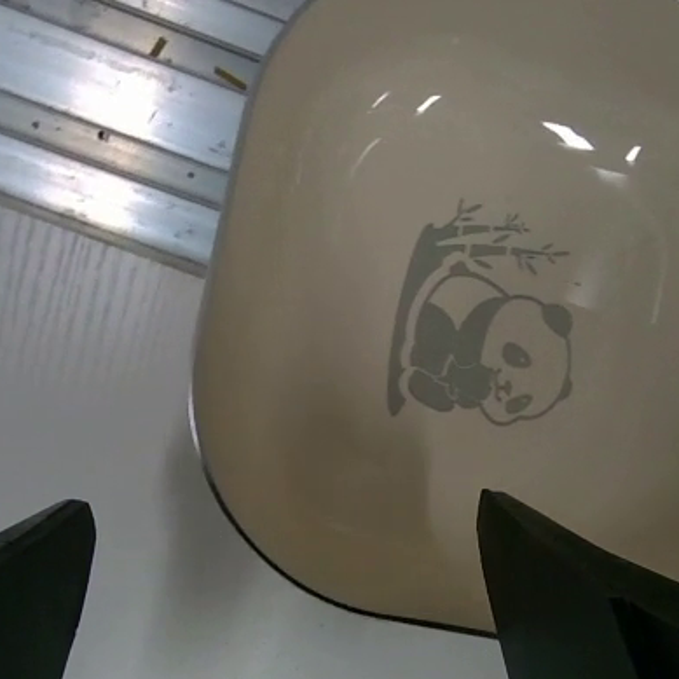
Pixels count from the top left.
Where's the aluminium rail near (9, 107) relative to the claw, left or right? Tell me briefly.
=> My answer: left.
Compute the distance along the gripper's forward axis from the finger tips to the aluminium rail near (9, 107). (Unit: millimeters) Tell me briefly.
=> Approx. 86 millimetres.
